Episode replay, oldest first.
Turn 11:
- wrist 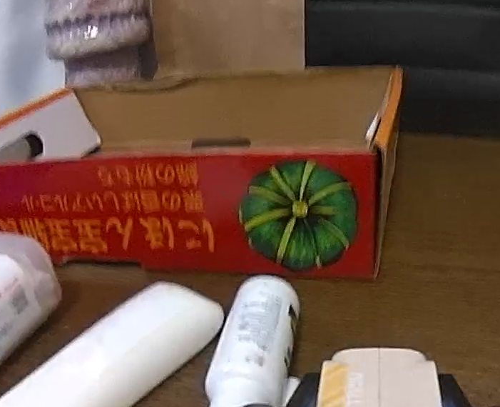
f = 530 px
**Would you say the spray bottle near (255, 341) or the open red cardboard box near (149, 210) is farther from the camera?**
Of the spray bottle near (255, 341) and the open red cardboard box near (149, 210), the one sitting further away is the open red cardboard box.

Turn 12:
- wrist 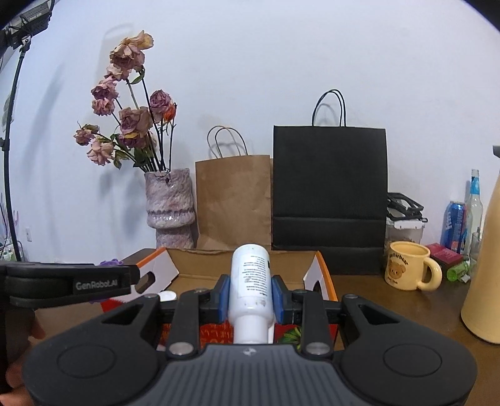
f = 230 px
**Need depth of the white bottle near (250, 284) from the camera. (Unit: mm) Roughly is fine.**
The camera sees the white bottle near (250, 284) at a depth of 121 mm.

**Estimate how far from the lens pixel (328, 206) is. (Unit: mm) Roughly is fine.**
Pixel (328, 206) sits 478 mm from the camera.

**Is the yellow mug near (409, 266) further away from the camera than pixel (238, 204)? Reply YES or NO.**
NO

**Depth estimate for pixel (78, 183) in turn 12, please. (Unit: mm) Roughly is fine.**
The z-distance from the camera to pixel (78, 183) in turn 12 is 778 mm.

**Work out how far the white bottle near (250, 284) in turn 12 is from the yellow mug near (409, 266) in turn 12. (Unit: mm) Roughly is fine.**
distance from the white bottle near (250, 284) in turn 12 to the yellow mug near (409, 266) in turn 12 is roughly 407 mm

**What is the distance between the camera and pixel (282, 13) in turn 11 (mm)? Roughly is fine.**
Seen from the camera, pixel (282, 13) in turn 11 lies at a depth of 546 mm.

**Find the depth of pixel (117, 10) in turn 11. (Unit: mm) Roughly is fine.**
The depth of pixel (117, 10) in turn 11 is 590 mm.

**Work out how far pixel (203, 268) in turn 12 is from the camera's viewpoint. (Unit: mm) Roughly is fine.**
Along the camera's viewing axis, pixel (203, 268) in turn 12 is 492 mm out.

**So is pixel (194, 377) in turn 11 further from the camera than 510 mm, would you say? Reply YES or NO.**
NO

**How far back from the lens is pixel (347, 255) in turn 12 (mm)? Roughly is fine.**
The camera depth at pixel (347, 255) in turn 12 is 483 mm.

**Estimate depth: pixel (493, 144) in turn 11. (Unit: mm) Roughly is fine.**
Pixel (493, 144) in turn 11 sits 455 mm from the camera.

